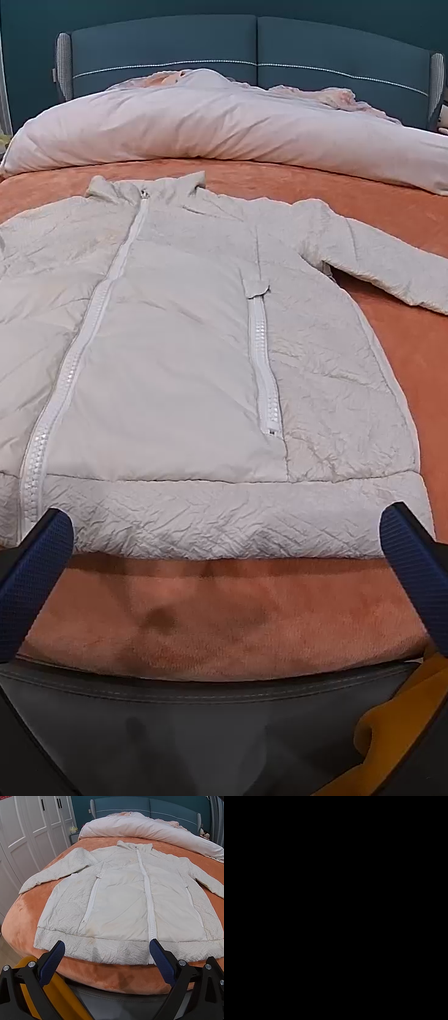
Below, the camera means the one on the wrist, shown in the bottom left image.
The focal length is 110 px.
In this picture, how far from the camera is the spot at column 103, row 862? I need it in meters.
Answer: 0.419
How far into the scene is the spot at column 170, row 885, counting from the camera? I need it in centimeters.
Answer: 27.6
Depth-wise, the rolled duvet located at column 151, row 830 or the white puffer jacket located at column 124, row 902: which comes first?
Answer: white puffer jacket
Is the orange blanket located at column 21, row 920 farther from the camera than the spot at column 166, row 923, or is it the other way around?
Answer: orange blanket located at column 21, row 920
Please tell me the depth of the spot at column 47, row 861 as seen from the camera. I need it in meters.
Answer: 1.140
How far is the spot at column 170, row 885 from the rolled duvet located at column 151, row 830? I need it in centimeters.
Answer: 74.9
